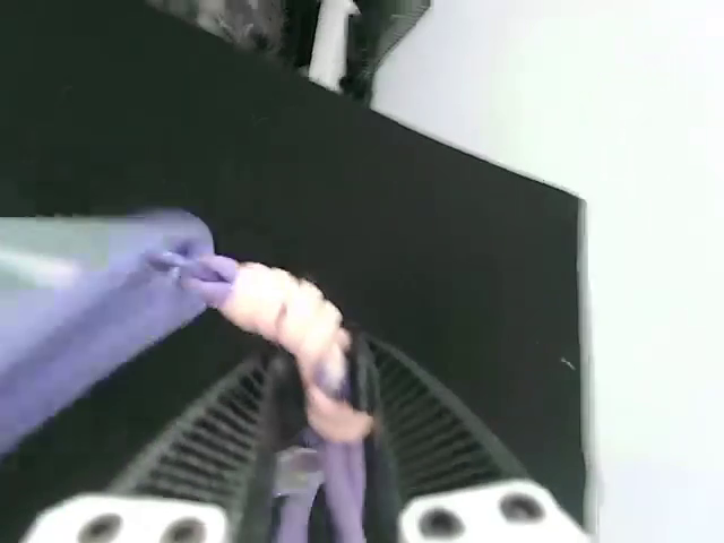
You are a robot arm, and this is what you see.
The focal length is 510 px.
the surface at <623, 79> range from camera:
0.575 metres
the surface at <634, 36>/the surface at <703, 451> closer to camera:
the surface at <703, 451>
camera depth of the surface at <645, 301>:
0.519 metres
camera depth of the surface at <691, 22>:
0.547 metres
